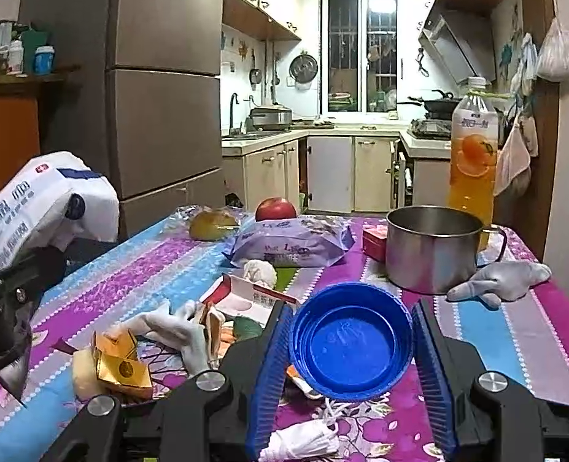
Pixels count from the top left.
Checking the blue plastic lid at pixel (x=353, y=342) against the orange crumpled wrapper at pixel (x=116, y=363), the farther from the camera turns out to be the orange crumpled wrapper.
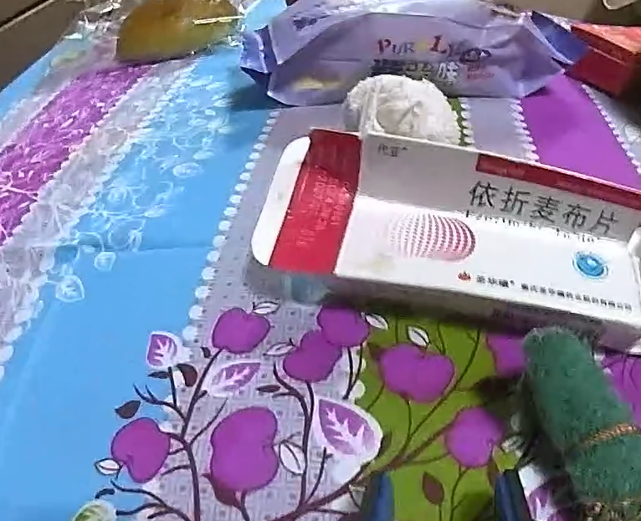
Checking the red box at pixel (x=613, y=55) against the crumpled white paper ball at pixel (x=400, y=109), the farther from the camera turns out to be the red box.
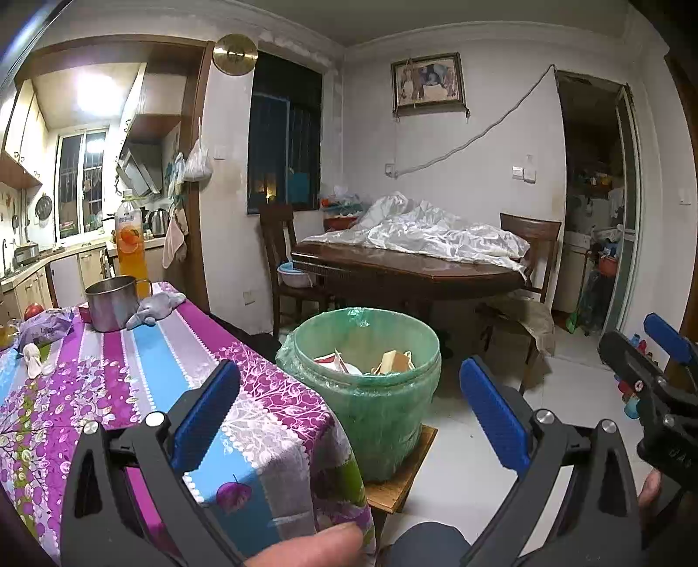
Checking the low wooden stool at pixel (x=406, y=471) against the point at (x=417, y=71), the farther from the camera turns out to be the point at (x=417, y=71).
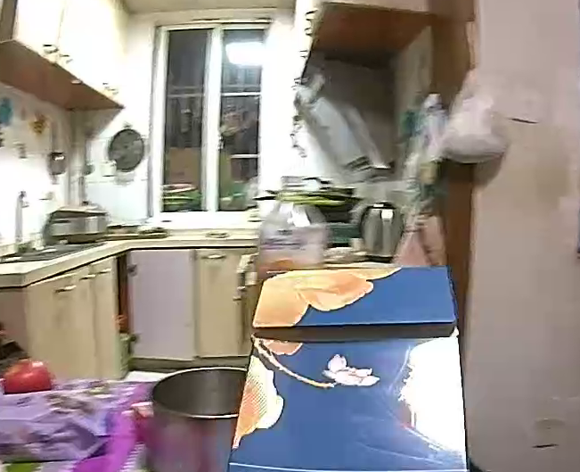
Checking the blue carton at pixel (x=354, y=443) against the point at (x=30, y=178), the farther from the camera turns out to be the point at (x=30, y=178).
